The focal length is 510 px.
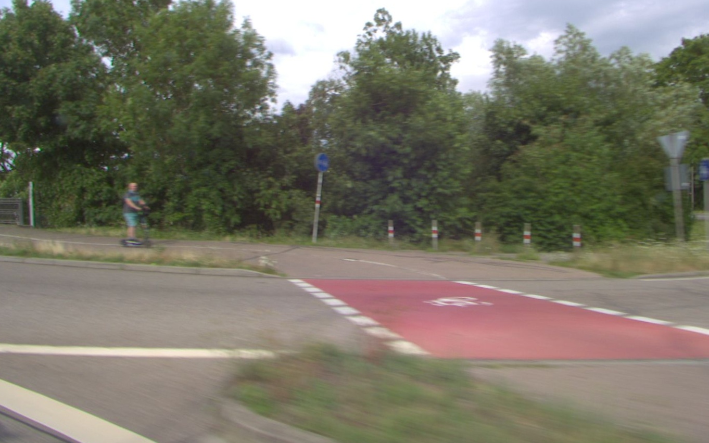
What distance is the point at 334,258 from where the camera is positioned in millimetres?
13526

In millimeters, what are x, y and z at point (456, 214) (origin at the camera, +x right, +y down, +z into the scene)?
(4154, -296, 20580)

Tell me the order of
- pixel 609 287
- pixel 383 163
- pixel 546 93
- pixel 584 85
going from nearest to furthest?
pixel 609 287
pixel 383 163
pixel 546 93
pixel 584 85

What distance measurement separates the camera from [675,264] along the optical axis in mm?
11640

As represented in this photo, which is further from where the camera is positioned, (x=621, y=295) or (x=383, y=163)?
(x=383, y=163)

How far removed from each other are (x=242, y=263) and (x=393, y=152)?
7.47m

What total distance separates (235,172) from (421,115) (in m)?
6.76

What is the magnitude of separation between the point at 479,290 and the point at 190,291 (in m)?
5.02

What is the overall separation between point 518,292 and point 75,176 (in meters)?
17.3

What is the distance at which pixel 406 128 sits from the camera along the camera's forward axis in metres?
16.8

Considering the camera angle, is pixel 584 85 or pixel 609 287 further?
pixel 584 85

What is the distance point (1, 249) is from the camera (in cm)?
1414

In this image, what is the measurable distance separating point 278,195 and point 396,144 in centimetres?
449

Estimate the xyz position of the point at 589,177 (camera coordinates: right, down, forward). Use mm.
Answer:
(7980, -1443, 16958)

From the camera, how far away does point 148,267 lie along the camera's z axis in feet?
39.7

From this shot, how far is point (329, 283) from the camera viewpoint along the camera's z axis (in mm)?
9846

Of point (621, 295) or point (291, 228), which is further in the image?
point (291, 228)

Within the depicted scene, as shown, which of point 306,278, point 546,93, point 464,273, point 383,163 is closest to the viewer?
point 306,278

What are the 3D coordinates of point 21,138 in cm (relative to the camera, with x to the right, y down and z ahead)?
(-1192, -287, 1884)

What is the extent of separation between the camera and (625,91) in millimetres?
22534

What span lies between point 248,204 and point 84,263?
6.72m

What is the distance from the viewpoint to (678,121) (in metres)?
21.9

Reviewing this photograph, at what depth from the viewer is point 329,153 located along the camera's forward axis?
1986cm
